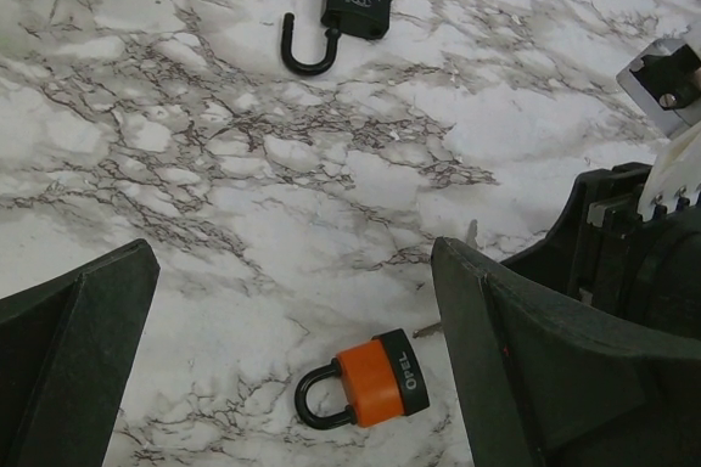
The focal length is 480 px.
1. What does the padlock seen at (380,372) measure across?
4.1cm.
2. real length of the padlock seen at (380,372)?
7.2cm.
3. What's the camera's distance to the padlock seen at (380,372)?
26.4cm.
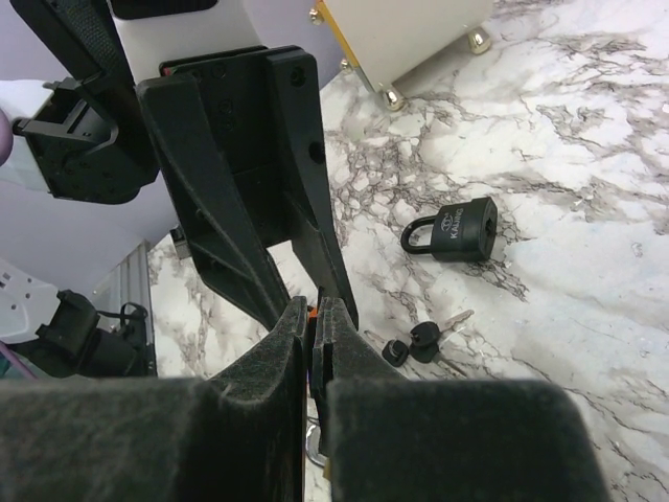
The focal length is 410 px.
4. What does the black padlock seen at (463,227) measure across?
5.3cm.
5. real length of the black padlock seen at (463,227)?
8.8cm.
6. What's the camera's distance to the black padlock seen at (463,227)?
34.9cm.
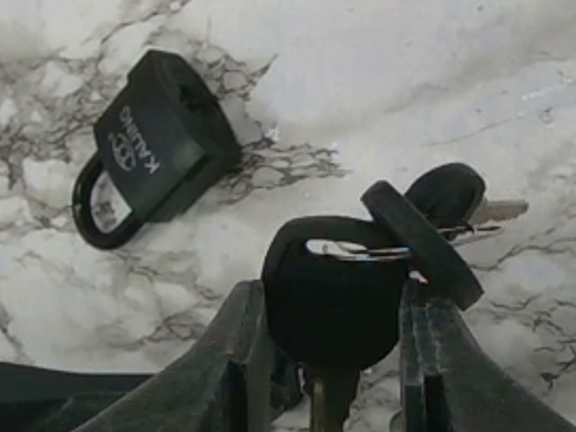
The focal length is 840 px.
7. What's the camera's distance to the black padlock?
32.5cm.
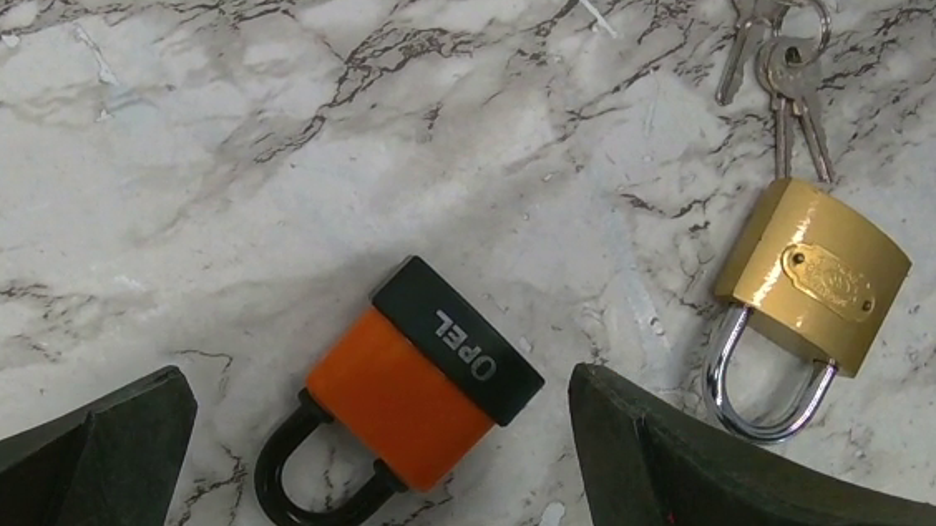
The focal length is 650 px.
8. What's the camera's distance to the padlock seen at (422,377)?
15.3cm.
